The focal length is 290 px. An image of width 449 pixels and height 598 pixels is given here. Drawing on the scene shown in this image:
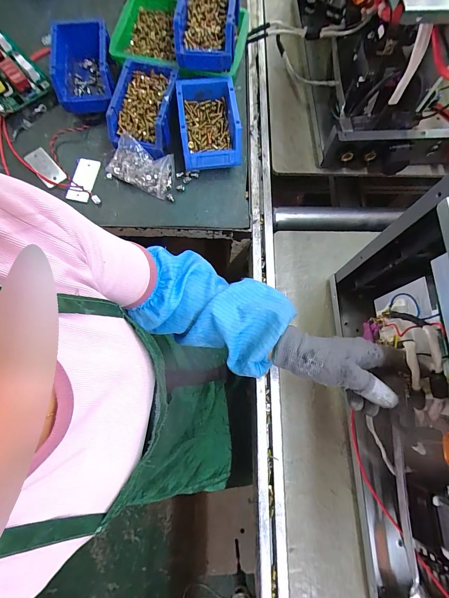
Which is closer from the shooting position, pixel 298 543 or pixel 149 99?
pixel 298 543

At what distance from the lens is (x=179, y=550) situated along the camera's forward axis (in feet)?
3.187

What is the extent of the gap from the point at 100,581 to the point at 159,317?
1.191m

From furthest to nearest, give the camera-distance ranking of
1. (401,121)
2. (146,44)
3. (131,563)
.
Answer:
(131,563) → (146,44) → (401,121)

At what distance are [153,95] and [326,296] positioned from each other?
1.635 feet

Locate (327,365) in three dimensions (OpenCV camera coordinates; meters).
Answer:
(0.112, 0.073, 0.315)

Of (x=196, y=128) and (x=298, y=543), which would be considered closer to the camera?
(x=298, y=543)

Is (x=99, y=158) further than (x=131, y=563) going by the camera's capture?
No

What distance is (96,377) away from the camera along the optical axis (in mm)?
251

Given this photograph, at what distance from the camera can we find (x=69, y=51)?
589 millimetres

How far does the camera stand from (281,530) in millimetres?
442

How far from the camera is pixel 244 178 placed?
573 millimetres

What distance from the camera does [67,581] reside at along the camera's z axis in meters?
0.999

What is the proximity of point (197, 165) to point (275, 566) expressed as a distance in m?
0.678

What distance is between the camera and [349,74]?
24.21 inches

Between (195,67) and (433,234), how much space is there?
0.502m

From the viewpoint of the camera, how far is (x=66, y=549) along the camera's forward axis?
0.734 ft

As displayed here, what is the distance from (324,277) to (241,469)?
0.472m

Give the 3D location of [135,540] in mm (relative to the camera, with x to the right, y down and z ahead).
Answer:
(-318, 861, 1032)

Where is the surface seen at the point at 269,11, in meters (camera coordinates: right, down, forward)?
(0.122, -0.780, 0.786)

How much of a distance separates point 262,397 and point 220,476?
208 millimetres

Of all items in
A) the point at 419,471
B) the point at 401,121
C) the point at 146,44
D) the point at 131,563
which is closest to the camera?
the point at 419,471

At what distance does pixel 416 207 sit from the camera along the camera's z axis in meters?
0.304
